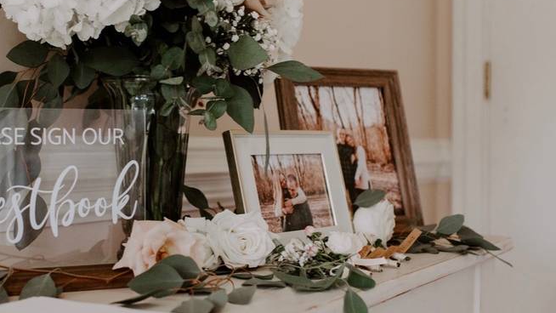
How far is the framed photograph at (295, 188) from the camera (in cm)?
110.8
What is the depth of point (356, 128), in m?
1.377
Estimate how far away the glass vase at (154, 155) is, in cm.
94.2
